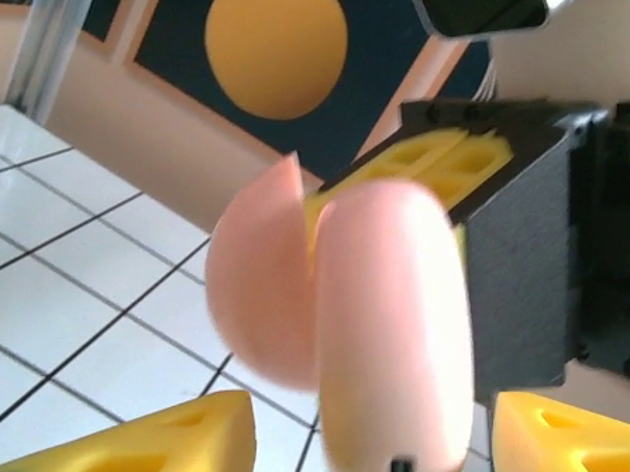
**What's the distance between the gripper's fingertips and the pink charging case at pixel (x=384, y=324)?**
1.4 inches

